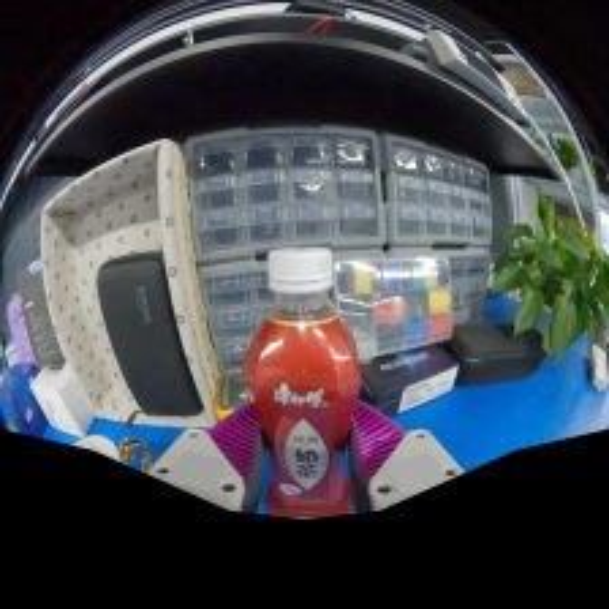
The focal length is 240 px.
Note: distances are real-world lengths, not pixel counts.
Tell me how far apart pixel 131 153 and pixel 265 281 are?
24.9cm

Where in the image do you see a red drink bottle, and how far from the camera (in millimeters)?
(300, 395), 97 millimeters

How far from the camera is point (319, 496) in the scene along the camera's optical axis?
11.6 cm

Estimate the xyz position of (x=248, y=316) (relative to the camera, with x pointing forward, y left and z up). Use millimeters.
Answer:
(341, 84, -20)

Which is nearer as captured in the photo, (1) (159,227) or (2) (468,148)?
(1) (159,227)

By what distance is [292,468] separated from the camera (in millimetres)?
110

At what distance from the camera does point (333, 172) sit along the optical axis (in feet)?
0.96

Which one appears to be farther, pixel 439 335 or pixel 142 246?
pixel 439 335

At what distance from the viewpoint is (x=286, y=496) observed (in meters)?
0.12

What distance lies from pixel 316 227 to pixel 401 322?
0.18 metres

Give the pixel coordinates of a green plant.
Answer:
[558, 273]

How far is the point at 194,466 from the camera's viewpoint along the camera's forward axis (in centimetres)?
6.7

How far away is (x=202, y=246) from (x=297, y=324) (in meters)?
0.25

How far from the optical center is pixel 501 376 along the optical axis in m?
0.27

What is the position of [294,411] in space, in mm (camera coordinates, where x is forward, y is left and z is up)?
(99, 5, -49)

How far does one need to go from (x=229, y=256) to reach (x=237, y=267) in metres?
0.02

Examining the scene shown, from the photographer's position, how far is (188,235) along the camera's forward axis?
0.26 m

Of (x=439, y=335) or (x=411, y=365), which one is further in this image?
(x=439, y=335)

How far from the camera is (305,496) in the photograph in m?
0.12
